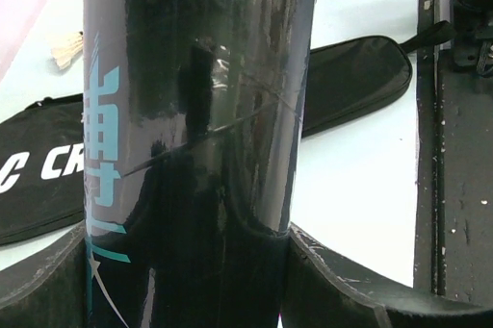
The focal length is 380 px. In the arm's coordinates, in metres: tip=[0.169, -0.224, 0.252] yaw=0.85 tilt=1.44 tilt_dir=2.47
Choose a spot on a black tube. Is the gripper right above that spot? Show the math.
Black tube: pixel (196, 32)
Going straight down, the gripper lands at: (188, 226)
Gap right in the image: about 0.033 m
Gap up in the image: about 0.013 m
Image right, in the arm's axes = (cos(yaw), sin(yaw)) = (cos(0.85), sin(0.85)) = (0.660, 0.751)
Image up, in the arm's axes = (-sin(yaw), cos(yaw)) = (-0.751, 0.660)
Move = gap right * image right + gap up * image up = 0.033 * (0.660, 0.751) + 0.013 * (-0.751, 0.660) = (0.012, 0.033) m
New position = tip + move = (0.169, -0.224) + (0.012, 0.033) = (0.181, -0.191) m
Distance to move = sqrt(0.012^2 + 0.033^2) = 0.035 m
Lined up (within 0.02 m)? 0.035 >= 0.02, so no
